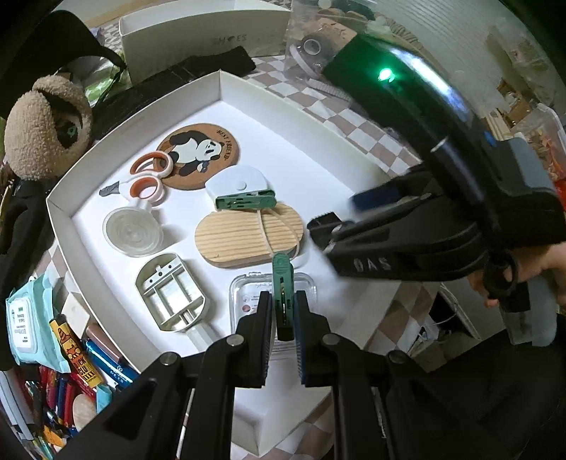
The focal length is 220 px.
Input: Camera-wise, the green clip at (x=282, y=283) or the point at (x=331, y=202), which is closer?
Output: the green clip at (x=282, y=283)
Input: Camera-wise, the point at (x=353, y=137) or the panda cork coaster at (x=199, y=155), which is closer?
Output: the panda cork coaster at (x=199, y=155)
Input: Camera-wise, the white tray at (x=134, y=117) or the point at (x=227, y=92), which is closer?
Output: the white tray at (x=134, y=117)
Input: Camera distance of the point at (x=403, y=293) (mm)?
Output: 208 mm
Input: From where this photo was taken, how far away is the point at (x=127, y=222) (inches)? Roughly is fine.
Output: 6 in
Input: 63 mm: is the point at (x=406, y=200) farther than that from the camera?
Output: yes
